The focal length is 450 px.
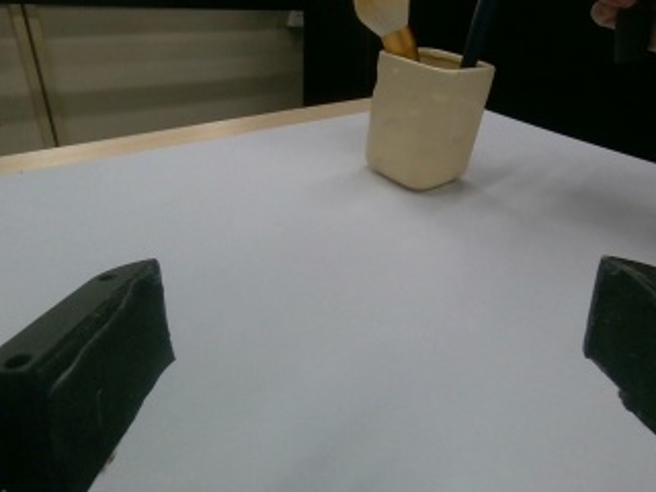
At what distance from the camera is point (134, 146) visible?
1.584 feet

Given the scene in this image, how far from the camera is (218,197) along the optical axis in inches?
14.24

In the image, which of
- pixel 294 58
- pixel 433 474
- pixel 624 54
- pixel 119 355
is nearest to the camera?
pixel 119 355

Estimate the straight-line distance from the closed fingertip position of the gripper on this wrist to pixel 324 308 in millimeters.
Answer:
152

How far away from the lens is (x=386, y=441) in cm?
19.3

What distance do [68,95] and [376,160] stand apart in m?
1.290

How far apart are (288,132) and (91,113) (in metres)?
1.176

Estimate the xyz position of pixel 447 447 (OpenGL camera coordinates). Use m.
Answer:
(0.053, -0.089, -0.193)

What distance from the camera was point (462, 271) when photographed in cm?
30.9

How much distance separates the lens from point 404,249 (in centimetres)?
32.5

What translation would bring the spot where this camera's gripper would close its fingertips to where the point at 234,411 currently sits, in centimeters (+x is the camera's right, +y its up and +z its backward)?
(-5.3, -6.6, -8.5)

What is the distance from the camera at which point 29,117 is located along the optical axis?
128.7cm

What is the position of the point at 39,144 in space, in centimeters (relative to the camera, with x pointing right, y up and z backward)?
(-86.6, 30.6, -134.0)

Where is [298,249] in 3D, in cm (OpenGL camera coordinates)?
(-2.1, -0.2, -31.1)

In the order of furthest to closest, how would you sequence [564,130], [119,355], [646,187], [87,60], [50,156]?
[87,60] → [564,130] → [646,187] → [50,156] → [119,355]

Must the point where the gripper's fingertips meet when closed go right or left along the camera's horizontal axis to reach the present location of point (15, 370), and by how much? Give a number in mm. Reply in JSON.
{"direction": "left", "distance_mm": 50}

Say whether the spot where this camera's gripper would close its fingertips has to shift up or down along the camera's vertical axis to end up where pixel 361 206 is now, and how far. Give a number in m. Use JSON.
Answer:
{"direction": "up", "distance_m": 0.041}

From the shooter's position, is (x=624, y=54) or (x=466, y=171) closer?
(x=624, y=54)

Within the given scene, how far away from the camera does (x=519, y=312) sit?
276 millimetres

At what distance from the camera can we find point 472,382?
226 millimetres

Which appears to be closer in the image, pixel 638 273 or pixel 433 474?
pixel 638 273

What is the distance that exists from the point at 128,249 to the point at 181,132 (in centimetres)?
28.2

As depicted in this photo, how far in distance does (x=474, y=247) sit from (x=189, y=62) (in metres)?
1.490

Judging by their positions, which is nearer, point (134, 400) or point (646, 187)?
point (134, 400)

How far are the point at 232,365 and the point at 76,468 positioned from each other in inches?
6.34

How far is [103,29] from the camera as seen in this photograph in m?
1.319

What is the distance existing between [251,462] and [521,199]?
34.7 centimetres
